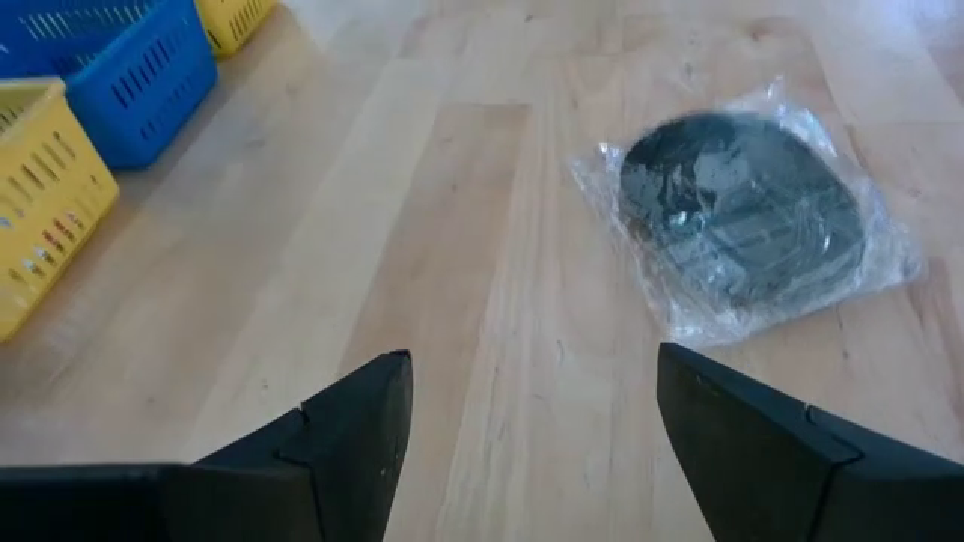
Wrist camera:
(1) Lateral shift needed to align the end effector with the yellow bin at (57, 185)?
Solution: 204 millimetres to the left
(2) how far do I still have to push forward to be even with the yellow bin at (57, 185)
Solution: roughly 122 millimetres
